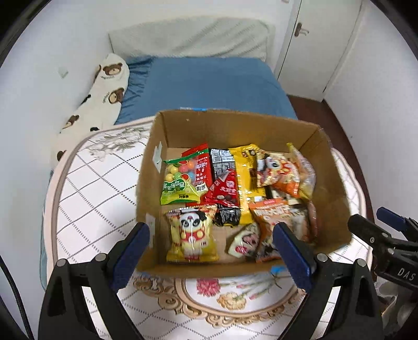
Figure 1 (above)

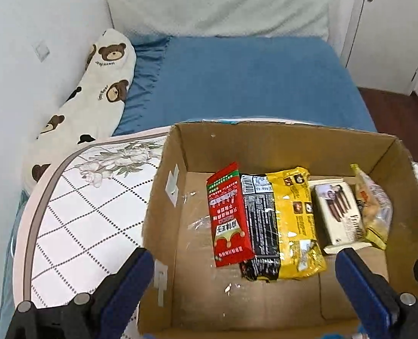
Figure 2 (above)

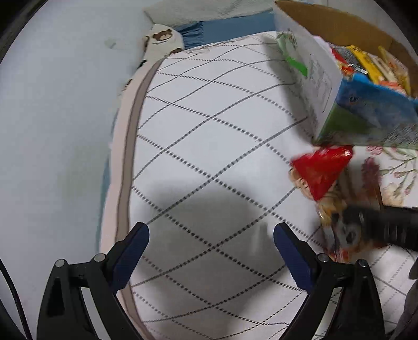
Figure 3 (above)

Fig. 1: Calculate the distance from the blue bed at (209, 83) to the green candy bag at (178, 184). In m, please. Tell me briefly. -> approx 0.954 m
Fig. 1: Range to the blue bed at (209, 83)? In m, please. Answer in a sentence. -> It's 0.965 m away.
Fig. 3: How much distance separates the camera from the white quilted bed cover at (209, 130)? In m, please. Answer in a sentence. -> It's about 0.165 m away.
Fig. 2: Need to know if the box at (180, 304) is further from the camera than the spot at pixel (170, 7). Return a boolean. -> False
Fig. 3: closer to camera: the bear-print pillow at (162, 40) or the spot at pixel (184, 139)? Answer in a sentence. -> The nearer one is the spot at pixel (184, 139).
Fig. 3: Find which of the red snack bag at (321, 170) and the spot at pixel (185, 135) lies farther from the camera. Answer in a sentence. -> The spot at pixel (185, 135) is more distant.
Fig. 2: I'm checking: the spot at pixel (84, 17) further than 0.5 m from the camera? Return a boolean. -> True
